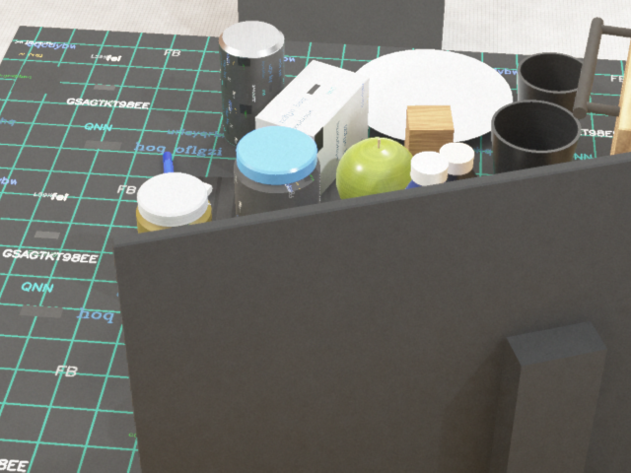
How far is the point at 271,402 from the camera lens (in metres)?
0.806

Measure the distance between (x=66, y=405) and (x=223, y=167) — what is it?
1.151 feet

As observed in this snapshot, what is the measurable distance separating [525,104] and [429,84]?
0.707ft

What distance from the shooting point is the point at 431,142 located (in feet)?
4.433

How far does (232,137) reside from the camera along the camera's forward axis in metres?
1.425

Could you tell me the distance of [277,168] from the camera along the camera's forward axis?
1172 mm

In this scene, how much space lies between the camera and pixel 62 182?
138.9cm

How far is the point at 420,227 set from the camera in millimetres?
747

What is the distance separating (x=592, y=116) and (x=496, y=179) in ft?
2.526

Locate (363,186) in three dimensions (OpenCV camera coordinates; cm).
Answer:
(4.5, -4.7, 129.3)

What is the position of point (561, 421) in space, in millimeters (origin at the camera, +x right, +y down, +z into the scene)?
(153, 115, 846)

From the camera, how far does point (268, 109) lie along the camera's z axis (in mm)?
1339

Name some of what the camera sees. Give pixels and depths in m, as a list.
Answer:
- can (248, 74): 1.364 m
- plate (434, 87): 1.514 m

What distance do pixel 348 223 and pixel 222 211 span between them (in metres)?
0.628

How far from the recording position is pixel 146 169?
1.405 meters
